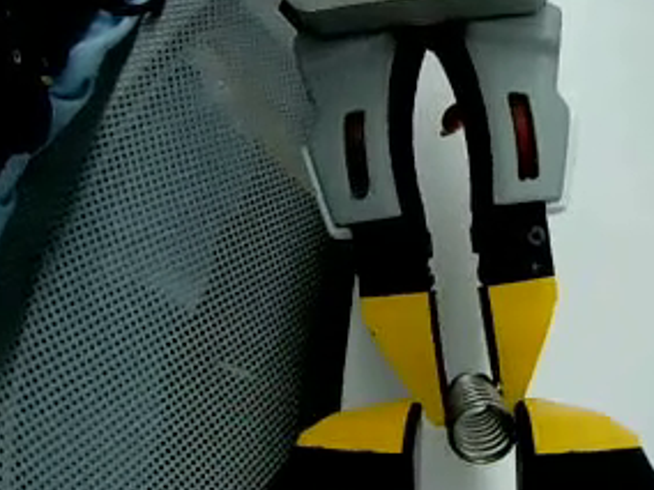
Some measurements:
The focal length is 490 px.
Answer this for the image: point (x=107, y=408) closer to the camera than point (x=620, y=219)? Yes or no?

yes

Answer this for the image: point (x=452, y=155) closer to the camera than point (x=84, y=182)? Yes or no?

no

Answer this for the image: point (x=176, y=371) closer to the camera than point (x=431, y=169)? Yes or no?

yes

